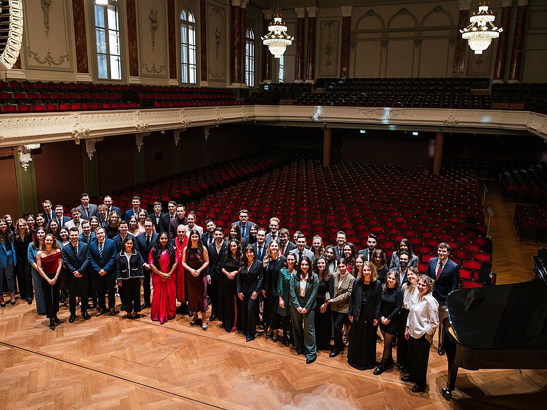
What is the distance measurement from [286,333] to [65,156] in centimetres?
1008

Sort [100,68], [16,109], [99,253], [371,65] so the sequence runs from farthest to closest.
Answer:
[371,65] → [100,68] → [16,109] → [99,253]

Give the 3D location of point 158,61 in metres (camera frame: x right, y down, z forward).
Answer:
(-4.46, -5.59, 16.84)

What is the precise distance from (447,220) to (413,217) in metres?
0.76

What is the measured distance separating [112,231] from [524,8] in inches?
820

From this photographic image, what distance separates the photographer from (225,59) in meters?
20.9

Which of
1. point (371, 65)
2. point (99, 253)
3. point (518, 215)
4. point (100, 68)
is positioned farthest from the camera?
point (371, 65)

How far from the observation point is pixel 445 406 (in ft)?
14.5

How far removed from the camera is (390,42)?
22.6 metres

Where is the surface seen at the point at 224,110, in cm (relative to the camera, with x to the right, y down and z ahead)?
(-192, -369, 1693)

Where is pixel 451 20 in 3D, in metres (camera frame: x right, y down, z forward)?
(8.74, -9.10, 21.38)

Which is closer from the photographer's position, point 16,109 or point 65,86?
point 16,109

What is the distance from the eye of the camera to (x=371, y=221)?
9447 millimetres

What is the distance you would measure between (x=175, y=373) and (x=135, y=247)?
1.87 m

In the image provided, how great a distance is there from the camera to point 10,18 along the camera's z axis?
741 centimetres

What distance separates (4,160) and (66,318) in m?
6.91

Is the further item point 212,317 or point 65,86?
point 65,86

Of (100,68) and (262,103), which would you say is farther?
(262,103)

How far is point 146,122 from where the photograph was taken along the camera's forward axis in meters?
12.8

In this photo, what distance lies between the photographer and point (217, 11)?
20.0 meters

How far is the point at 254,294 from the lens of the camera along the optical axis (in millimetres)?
5452

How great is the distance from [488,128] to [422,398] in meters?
14.4

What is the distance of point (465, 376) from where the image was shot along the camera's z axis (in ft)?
16.3
